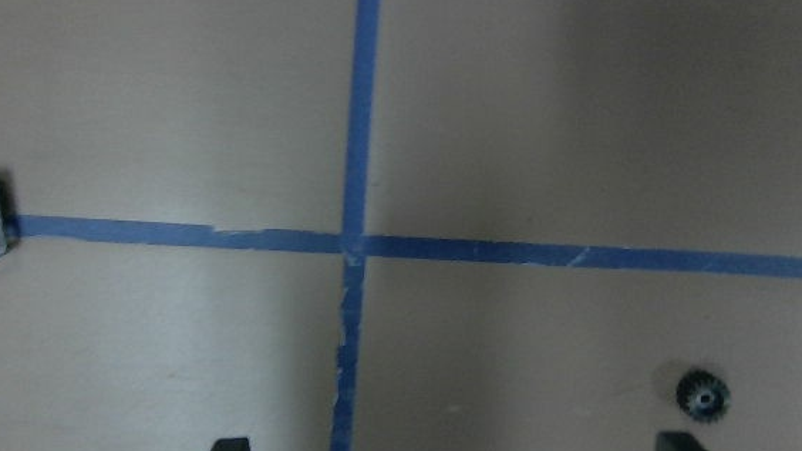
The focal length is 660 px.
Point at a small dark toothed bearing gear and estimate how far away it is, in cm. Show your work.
Pixel: (701, 394)
Edges: (679, 381), (726, 412)
Apparent size = √((726 - 679)² + (412 - 381)²) = 56 px
Actual size ≈ 2.8 cm
Distance = focal length · actual size / apparent size = 660 · 2.8 / 56 = 33.0 cm
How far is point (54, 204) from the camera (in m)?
0.294
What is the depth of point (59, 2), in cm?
28.5
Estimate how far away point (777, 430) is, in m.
0.317
